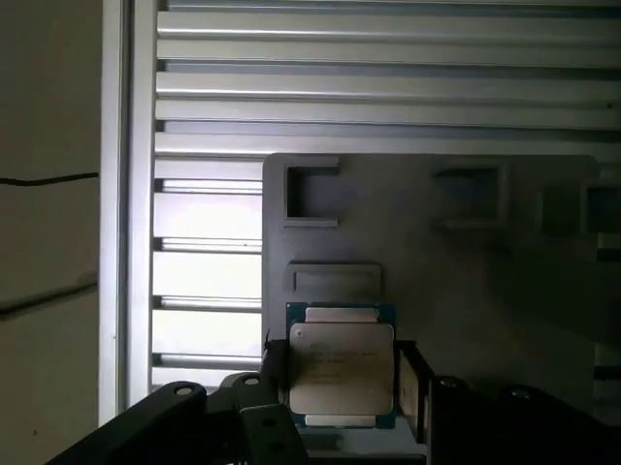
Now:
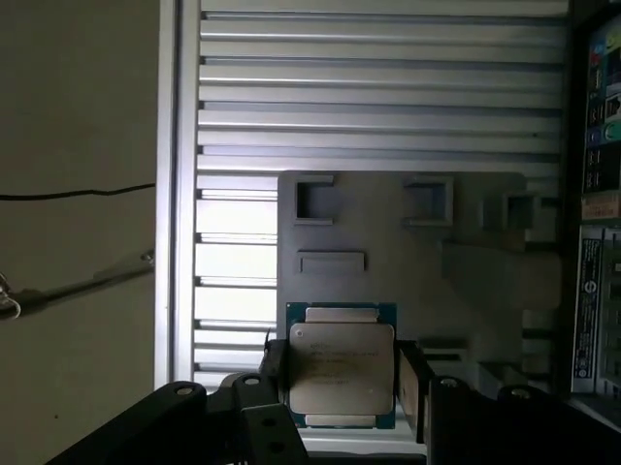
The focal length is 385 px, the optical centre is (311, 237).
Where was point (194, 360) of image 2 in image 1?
hidden
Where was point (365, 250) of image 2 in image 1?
[381, 262]
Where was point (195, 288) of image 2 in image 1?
[153, 310]
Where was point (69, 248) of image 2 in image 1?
[50, 251]
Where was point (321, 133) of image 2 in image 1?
[322, 103]
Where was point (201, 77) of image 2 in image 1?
[160, 27]
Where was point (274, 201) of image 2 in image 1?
[257, 195]
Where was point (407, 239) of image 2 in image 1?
[437, 247]
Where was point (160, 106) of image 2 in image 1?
[106, 67]
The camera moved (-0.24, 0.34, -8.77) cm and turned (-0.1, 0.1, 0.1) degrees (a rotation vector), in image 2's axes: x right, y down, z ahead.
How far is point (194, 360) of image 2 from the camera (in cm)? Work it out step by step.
In image 1: hidden, so can't triangulate
Depth ~ 35.0 cm
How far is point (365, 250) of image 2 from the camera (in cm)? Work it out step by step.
In image 1: (381, 262)
Lens distortion: small
Corrected for the turn = (381, 262) rotated by (0.1, -0.1, -0.1) degrees = (380, 261)
Disparity in x = 380 - 365 = 15 px
Pixels from centre = 380 - 311 = 69 px
Depth = (focal length * move right - pixels from centre * move ahead) / disparity = (385 * (-0.24) - 69 * (-8.77)) / 15 = (-92.4 - (-605.13)) / 15 = 512.73 / 15 = 34.2 cm
